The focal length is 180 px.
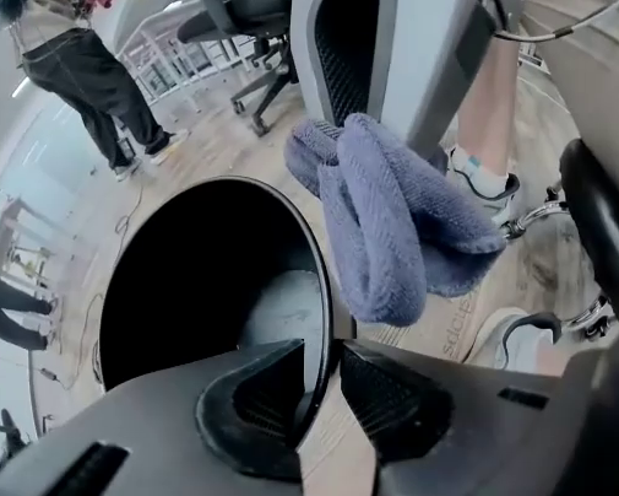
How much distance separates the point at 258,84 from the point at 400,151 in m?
1.00

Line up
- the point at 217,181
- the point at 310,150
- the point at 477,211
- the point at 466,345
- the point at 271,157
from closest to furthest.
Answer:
the point at 477,211, the point at 310,150, the point at 217,181, the point at 466,345, the point at 271,157

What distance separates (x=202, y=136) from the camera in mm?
845

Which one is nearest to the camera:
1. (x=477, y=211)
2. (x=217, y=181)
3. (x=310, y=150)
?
(x=477, y=211)

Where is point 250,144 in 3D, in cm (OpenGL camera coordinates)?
(-22.8, 39.4, -64.2)

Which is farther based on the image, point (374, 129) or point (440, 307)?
point (440, 307)

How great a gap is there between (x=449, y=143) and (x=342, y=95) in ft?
1.75

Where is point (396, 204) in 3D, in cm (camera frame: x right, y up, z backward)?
(3.4, 1.7, -6.8)

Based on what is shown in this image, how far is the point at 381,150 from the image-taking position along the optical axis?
0.07 m

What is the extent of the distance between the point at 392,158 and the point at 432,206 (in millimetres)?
26

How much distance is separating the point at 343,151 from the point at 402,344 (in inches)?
12.16

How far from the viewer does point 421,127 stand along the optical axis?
0.06 m

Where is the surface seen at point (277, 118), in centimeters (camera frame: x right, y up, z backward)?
(-13.9, 54.3, -68.5)

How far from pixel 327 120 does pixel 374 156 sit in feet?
0.16

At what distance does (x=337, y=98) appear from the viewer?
9.2cm

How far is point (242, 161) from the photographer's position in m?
0.60

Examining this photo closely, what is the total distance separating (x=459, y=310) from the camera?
0.833ft

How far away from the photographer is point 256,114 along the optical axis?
596 mm

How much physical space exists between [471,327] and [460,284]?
0.918 ft

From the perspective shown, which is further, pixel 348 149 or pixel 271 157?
pixel 271 157

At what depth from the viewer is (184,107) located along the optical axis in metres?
1.45

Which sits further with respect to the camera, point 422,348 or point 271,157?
point 271,157

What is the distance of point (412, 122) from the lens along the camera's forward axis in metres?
0.06
